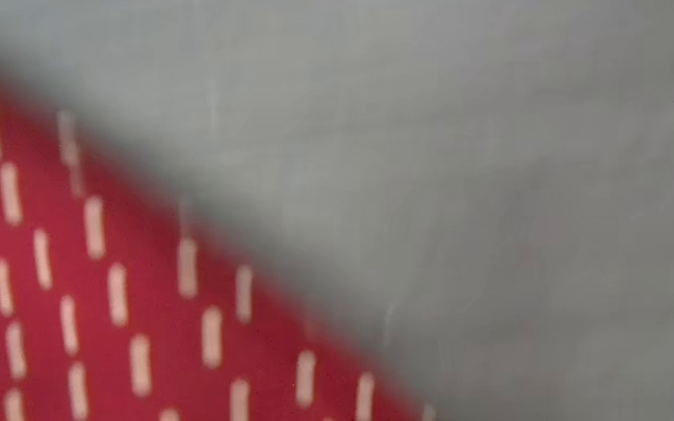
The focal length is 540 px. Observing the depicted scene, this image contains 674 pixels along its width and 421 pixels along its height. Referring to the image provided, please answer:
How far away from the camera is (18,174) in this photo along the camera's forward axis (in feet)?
0.391

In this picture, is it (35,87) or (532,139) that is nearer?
(532,139)

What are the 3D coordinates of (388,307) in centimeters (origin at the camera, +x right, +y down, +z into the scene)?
(1.0, 1.8, 10.4)

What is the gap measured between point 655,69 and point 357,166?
0.058 metres

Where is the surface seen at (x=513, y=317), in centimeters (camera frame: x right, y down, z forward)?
(3.3, 1.9, 9.7)

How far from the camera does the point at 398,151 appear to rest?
0.107 meters

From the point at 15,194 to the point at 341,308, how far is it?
66 millimetres

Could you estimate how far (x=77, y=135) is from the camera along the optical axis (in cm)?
12.4

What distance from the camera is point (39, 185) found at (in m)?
0.118

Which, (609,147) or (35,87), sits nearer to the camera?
(609,147)

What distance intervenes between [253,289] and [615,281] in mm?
68

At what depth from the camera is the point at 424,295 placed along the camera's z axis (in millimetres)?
102

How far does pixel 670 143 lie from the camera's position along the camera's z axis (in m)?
0.094

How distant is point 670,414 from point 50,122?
0.133 meters

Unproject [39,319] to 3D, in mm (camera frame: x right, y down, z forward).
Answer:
(-56, 21, 115)

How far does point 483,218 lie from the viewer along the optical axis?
10.1 cm

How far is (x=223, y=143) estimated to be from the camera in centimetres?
11.6

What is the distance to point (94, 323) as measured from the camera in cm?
11.2

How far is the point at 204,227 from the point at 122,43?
0.039m

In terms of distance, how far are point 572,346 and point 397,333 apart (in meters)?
0.033
